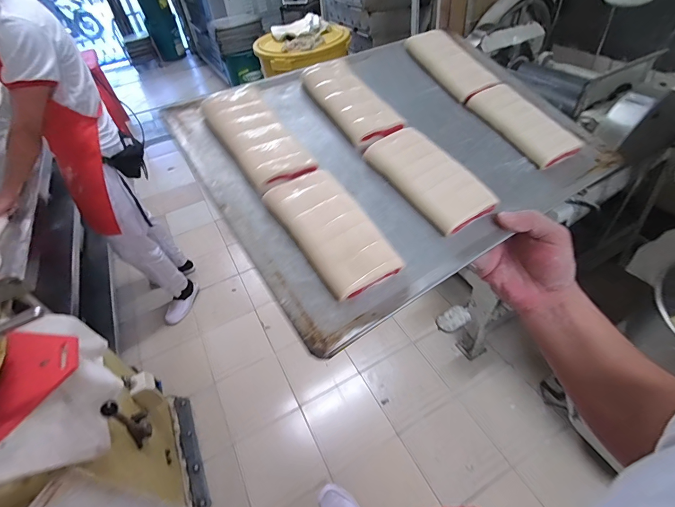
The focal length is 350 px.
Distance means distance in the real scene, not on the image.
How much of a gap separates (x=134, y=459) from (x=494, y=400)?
4.423ft

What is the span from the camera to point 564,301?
0.357 meters

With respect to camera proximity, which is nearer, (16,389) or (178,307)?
(16,389)

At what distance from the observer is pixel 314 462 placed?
1353mm

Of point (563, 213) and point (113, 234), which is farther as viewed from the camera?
point (113, 234)

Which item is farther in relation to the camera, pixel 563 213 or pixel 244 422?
pixel 244 422

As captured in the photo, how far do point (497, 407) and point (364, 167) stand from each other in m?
1.452

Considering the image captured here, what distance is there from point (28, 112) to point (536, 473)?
7.162 ft

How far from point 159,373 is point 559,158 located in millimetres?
1859

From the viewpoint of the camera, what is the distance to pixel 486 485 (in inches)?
49.60

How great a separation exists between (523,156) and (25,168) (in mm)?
1594

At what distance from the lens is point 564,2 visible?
1.582 meters

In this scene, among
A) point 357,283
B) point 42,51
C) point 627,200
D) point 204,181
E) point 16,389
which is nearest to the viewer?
point 357,283

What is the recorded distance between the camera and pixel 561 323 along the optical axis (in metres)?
0.364

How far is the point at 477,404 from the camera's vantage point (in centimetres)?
146.6

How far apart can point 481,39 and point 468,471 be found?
5.364ft

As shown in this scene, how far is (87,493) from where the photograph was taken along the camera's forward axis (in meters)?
0.402

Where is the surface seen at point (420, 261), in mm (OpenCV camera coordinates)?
(77, 8, 319)

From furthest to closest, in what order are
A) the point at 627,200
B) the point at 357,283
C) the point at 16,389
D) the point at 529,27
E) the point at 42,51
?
the point at 627,200, the point at 529,27, the point at 42,51, the point at 16,389, the point at 357,283

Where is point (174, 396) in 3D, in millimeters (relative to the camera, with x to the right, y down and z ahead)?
(-747, 652, 1584)

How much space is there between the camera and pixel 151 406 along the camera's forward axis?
4.418ft

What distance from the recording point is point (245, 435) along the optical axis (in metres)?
1.440

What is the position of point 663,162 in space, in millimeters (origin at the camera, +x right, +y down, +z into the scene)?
(1348, -376, 1432)
